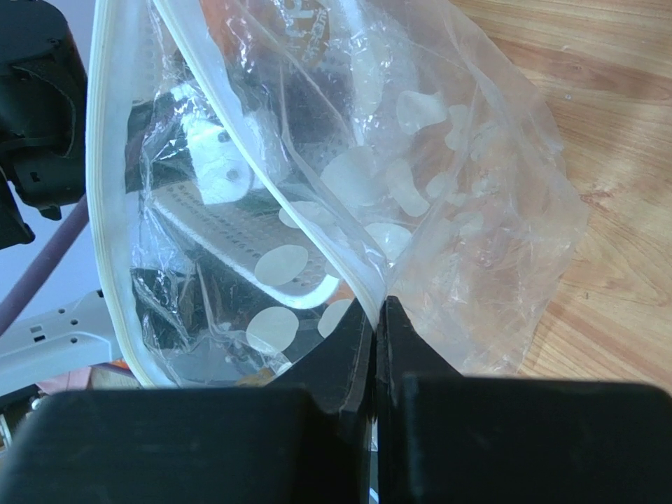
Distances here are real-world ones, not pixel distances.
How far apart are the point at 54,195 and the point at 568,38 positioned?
320 mm

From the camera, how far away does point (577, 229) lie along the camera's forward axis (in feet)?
0.86

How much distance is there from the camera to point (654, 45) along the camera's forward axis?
0.704 feet

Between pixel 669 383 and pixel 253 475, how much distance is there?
0.963 ft

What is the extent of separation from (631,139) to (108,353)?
48.2cm

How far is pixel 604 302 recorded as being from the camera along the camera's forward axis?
0.851 feet

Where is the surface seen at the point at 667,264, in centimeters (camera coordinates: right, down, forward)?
(18.1, 0.7, 23.0)

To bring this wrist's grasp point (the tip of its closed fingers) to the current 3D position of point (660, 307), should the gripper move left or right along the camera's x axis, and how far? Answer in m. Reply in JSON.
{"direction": "right", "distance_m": 0.170}

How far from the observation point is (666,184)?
223 mm

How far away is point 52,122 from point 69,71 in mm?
31

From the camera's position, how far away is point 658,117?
22.0 cm

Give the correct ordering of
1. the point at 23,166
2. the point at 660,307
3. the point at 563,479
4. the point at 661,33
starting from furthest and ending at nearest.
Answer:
the point at 23,166, the point at 660,307, the point at 661,33, the point at 563,479

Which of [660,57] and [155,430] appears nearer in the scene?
[155,430]

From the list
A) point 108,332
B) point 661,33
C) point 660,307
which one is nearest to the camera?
point 661,33

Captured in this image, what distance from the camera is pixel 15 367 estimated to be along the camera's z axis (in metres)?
0.42

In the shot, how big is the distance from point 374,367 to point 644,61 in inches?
9.17

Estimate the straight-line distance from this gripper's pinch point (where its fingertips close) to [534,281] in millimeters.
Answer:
169

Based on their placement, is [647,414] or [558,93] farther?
[558,93]

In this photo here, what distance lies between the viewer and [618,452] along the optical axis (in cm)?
2.9

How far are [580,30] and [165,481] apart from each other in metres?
0.29

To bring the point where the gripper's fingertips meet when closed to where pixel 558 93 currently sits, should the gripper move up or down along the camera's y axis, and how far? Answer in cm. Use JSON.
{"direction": "up", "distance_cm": 11.1}

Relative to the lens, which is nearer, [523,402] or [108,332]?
[523,402]

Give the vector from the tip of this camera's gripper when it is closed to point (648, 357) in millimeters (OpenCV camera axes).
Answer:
(170, 45, 98)

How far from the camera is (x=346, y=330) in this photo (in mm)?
109

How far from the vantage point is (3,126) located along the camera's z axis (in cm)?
24.8

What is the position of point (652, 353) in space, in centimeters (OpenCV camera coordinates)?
(18.3, 5.9, 24.5)

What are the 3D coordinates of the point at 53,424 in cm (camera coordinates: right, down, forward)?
(-2.1, 1.3, 3.5)
